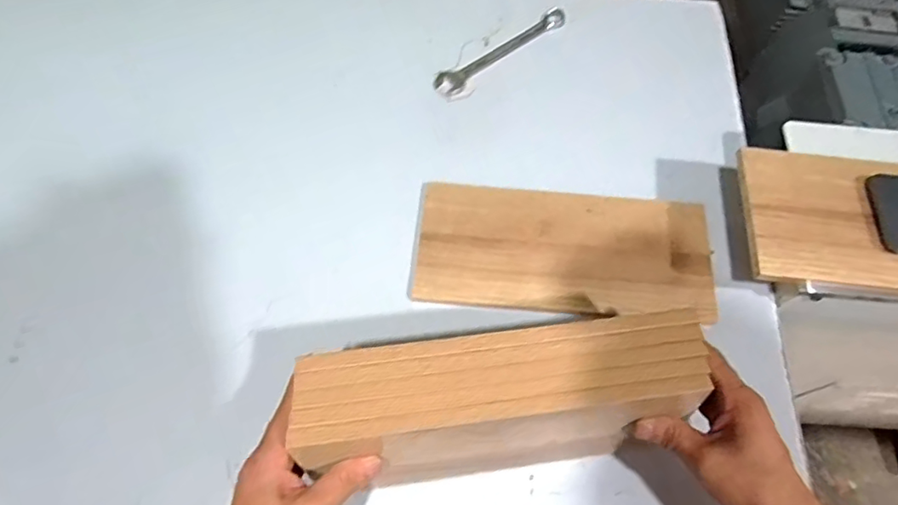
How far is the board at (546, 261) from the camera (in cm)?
58.2
